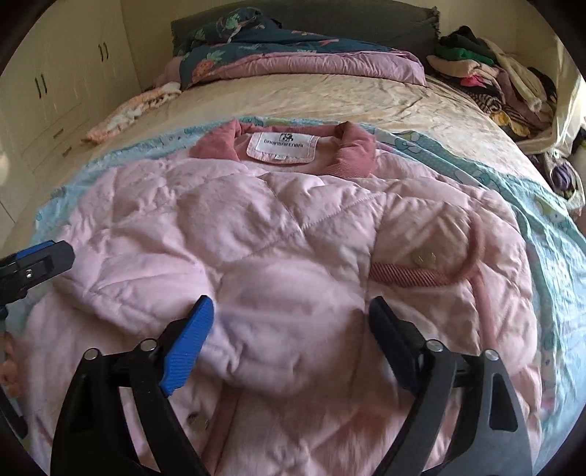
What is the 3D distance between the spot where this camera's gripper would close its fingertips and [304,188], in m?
0.073

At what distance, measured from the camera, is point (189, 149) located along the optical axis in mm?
281

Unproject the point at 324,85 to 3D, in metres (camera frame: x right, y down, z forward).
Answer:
(0.108, -0.515, 0.611)

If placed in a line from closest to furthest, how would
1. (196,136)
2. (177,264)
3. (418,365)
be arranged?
(418,365) < (177,264) < (196,136)

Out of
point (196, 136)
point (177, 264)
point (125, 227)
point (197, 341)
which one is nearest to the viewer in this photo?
point (197, 341)

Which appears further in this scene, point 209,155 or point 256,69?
point 256,69

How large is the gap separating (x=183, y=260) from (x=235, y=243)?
0.033 metres

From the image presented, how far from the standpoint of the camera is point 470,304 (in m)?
0.084

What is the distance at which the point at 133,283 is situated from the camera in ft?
0.345

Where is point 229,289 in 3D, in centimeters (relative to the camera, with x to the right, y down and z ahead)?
(-3.2, 2.5, 11.1)

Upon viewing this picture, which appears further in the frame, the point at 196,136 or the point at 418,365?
the point at 196,136

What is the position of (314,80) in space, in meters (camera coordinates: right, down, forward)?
(0.083, -0.590, 0.671)

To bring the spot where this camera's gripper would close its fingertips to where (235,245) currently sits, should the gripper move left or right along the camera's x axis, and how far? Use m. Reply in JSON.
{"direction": "left", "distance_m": 0.033}

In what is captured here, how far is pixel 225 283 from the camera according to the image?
0.372 ft

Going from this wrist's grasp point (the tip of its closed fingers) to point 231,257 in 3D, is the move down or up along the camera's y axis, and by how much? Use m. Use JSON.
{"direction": "up", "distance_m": 0.027}

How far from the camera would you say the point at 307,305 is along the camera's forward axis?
104 millimetres

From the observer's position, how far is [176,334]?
7.4cm

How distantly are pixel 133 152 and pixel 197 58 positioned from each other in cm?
85.0

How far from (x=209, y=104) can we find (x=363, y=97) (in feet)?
1.470

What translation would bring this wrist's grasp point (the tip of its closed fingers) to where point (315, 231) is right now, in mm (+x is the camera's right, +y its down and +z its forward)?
(13, -42, 3)

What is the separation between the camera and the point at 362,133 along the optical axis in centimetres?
25.6

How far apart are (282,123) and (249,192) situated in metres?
0.259

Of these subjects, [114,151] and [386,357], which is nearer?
[386,357]

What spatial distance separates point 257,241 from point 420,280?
94 mm

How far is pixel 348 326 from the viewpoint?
9.8 centimetres

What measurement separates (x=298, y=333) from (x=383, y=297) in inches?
1.91

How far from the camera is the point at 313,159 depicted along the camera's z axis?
0.260 meters
